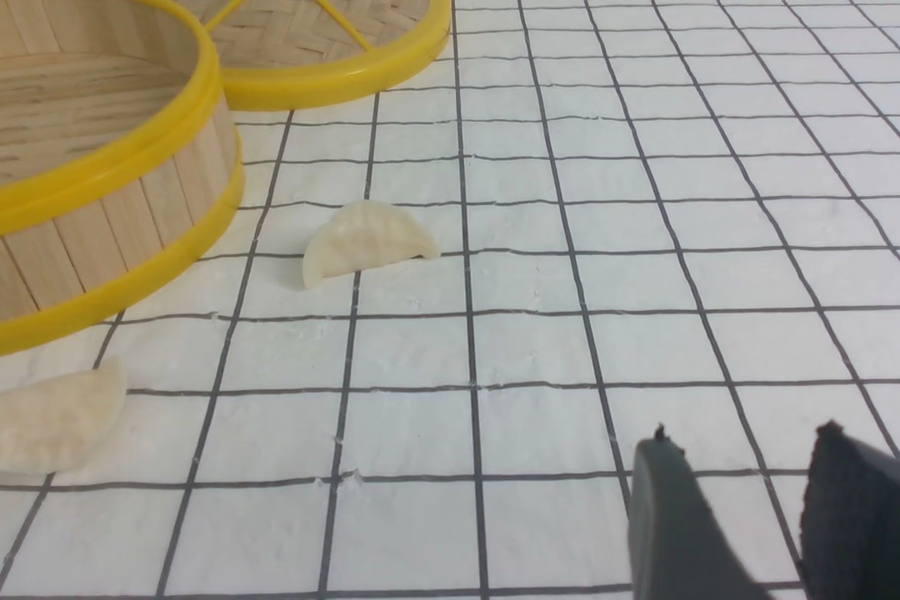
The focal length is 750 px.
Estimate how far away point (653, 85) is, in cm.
44.5
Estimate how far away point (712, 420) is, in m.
0.267
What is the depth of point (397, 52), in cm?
44.5
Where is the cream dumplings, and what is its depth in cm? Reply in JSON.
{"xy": [32, 421], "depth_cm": 24.9}
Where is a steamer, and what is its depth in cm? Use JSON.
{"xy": [68, 209], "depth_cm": 27.7}
